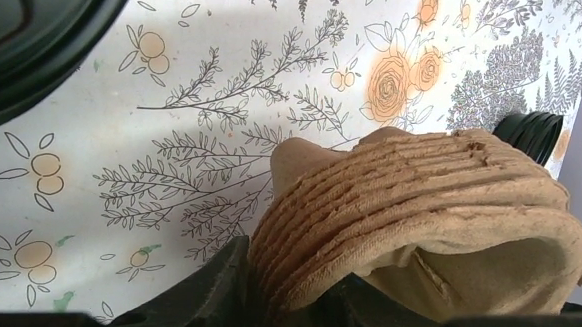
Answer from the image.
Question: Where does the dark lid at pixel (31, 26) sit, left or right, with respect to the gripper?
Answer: left

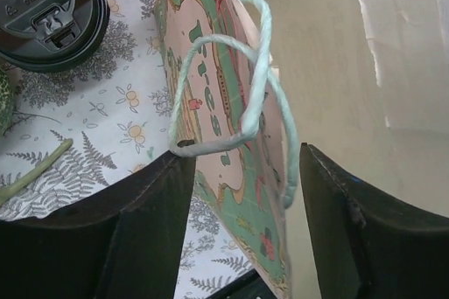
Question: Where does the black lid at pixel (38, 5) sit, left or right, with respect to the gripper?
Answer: left

